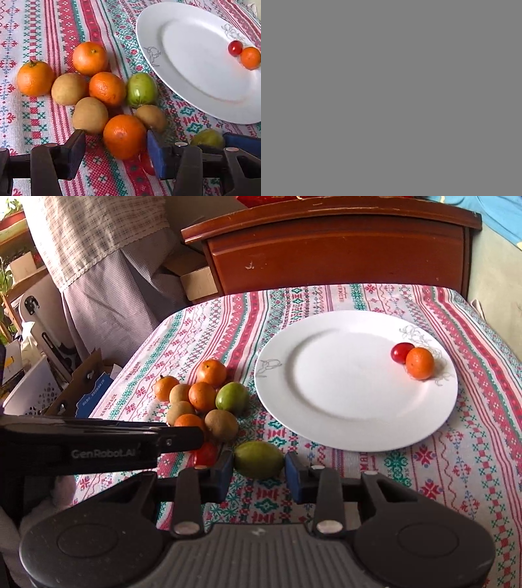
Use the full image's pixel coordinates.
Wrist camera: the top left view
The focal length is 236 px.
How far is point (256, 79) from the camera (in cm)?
27.6
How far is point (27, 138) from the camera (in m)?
0.163
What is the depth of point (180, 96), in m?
0.210
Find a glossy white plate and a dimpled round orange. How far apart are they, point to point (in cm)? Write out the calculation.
Glossy white plate: at (197, 94), depth ≈ 22.4 cm
Dimpled round orange: at (125, 136), depth ≈ 16.1 cm
Difference across the image ≈ 7.7 cm
Depth difference = 22.4 − 16.1 = 6.3 cm
Straight-line distance = √(difference across the image² + depth difference²) = √(7.7² + 6.3²) = 9.9 cm
